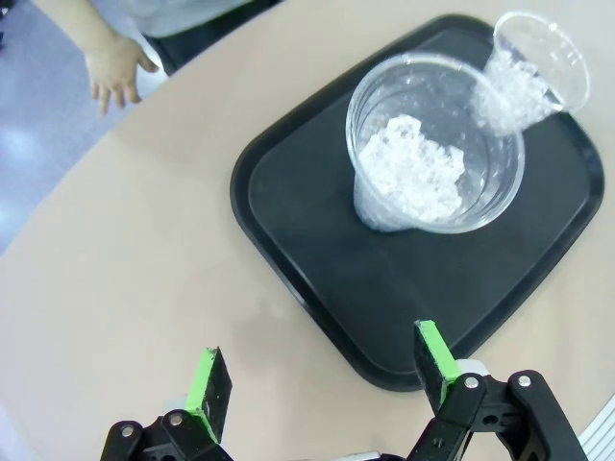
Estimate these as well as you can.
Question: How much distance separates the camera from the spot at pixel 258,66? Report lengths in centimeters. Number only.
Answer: 32.5

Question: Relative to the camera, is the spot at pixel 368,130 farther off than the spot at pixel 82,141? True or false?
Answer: false

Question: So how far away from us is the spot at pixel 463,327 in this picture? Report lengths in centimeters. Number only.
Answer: 28.4

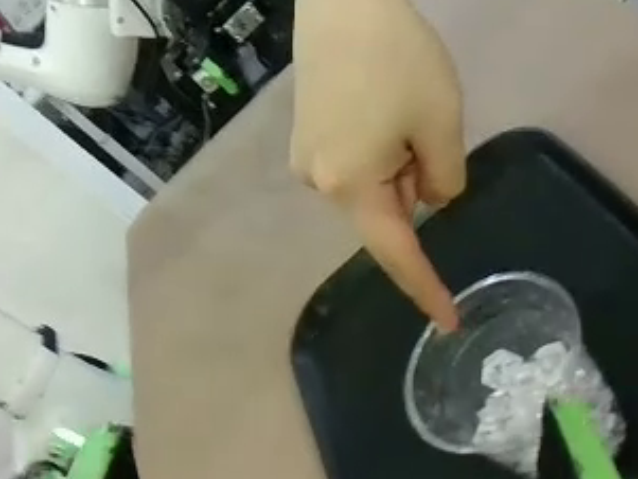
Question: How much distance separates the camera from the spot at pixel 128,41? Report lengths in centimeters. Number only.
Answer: 68.7

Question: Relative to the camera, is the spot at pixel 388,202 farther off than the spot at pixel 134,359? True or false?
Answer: false

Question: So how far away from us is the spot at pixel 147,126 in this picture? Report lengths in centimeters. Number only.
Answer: 304.6

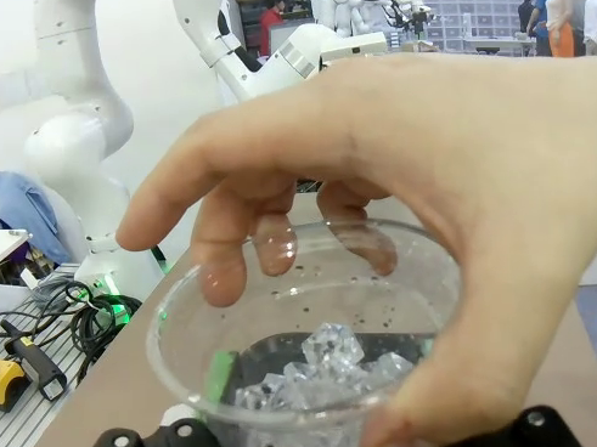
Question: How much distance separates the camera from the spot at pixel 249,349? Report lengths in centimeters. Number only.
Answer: 14.6

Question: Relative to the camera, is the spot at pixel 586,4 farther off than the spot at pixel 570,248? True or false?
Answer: true

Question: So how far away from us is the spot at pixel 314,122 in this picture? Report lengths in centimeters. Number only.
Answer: 11.5

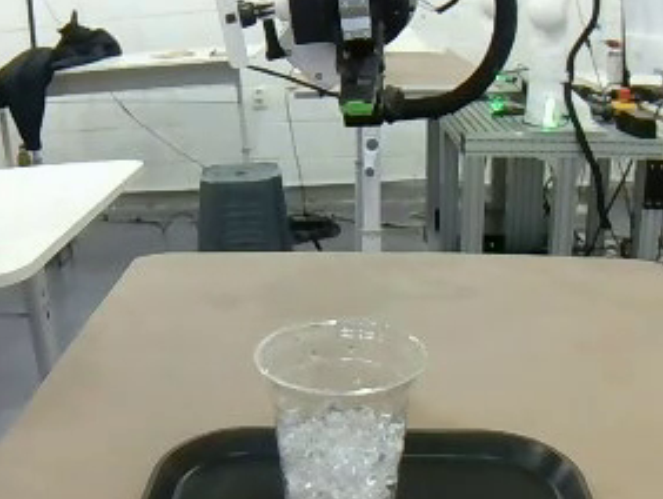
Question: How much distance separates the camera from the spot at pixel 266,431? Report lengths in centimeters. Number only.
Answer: 55.5

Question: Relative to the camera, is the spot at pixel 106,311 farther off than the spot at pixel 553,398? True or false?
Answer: true

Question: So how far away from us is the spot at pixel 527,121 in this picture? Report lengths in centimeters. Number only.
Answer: 248.2

